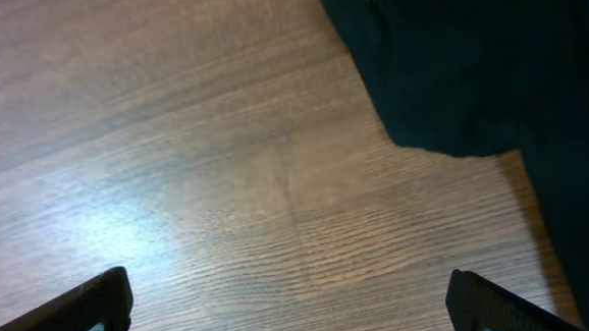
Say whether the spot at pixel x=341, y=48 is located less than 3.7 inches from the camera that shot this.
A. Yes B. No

B. No

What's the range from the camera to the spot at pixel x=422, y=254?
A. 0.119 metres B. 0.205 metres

B. 0.205 metres

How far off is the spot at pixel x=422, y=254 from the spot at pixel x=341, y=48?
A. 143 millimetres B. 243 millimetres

A. 143 millimetres

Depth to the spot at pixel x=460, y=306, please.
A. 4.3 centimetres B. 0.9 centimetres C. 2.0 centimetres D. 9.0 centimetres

D. 9.0 centimetres

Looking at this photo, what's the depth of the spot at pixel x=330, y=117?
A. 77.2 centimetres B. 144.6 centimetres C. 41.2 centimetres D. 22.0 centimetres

D. 22.0 centimetres

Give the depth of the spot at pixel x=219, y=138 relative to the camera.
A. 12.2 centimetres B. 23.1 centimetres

B. 23.1 centimetres

